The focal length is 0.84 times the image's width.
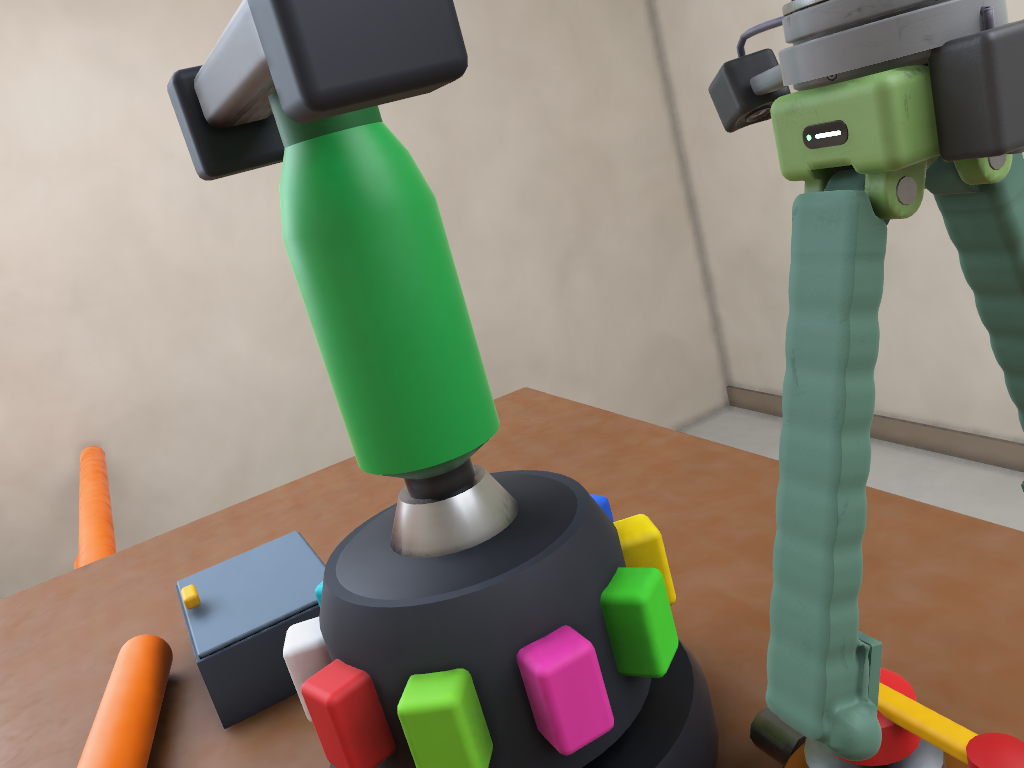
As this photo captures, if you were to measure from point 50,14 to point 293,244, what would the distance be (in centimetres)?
222.5

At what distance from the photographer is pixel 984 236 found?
32.1 cm

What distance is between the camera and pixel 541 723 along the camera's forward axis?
497 millimetres

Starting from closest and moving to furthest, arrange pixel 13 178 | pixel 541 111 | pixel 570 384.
pixel 13 178 → pixel 541 111 → pixel 570 384

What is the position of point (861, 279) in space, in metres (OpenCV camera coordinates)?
(0.113, -0.034, 0.280)

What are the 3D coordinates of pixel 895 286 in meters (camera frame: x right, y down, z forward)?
(1.121, -0.285, 2.525)

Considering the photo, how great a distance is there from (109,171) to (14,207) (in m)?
0.253

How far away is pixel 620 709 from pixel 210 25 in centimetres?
240.3

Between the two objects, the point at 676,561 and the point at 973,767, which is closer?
the point at 973,767

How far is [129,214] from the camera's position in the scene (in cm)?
238.3

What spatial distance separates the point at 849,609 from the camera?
0.299 meters

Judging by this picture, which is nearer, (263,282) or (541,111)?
(263,282)

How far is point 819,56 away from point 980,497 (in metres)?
2.348

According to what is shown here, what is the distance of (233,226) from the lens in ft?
8.224

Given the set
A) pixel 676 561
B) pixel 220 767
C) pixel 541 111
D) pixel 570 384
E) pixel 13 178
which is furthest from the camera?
pixel 570 384

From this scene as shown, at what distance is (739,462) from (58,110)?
2097mm

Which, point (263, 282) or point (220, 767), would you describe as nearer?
point (220, 767)

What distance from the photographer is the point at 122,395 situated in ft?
7.986

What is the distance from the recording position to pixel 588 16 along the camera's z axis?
115.06 inches

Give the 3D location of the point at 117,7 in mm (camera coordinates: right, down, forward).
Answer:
(-1053, -1005, 2305)

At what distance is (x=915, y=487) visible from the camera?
242.5 centimetres

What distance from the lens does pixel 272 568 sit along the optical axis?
2.904 ft

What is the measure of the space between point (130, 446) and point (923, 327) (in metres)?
2.299
